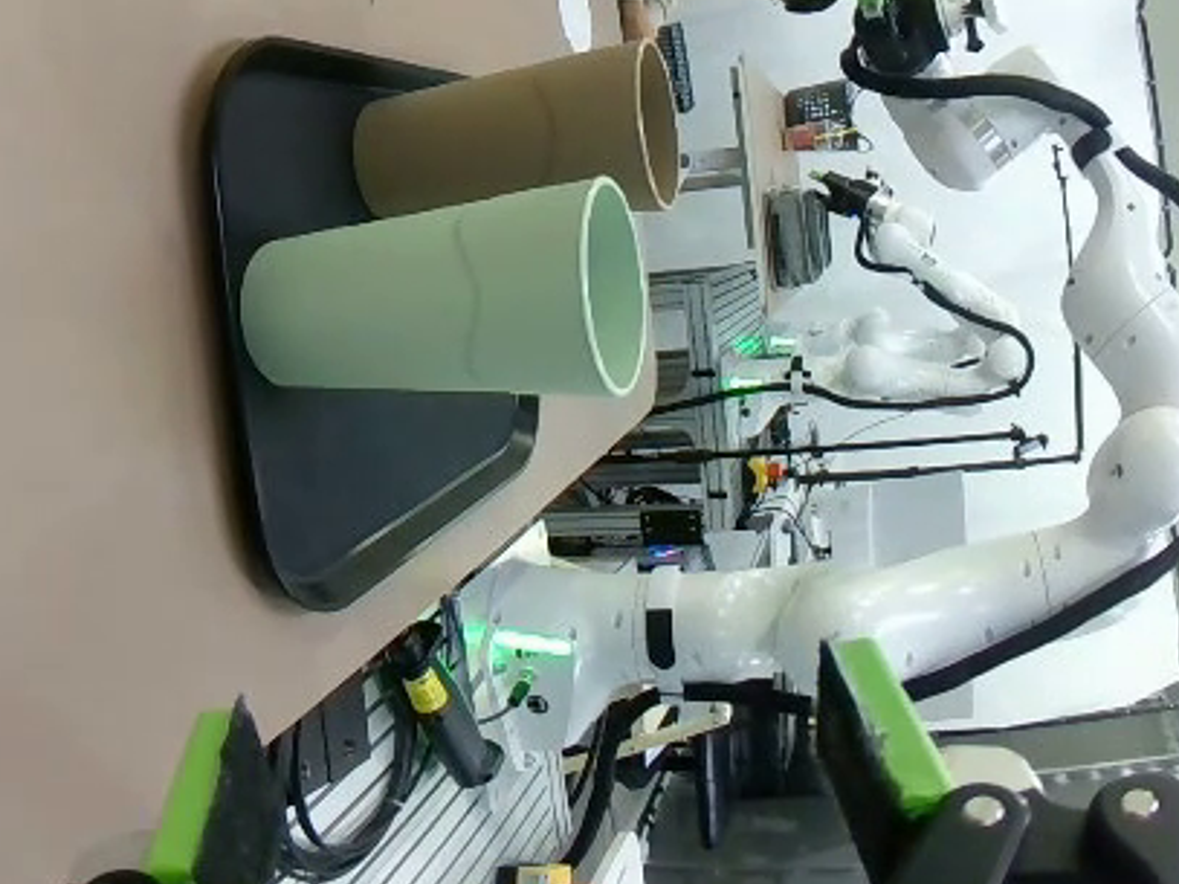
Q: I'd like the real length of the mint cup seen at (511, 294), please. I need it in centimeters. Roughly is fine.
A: 17 cm
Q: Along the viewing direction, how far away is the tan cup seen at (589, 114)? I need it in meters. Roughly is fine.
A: 0.48 m
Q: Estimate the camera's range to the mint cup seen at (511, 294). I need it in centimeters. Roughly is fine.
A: 38 cm
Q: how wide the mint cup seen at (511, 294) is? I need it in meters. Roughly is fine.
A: 0.07 m
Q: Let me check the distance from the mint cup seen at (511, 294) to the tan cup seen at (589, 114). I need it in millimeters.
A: 133 mm
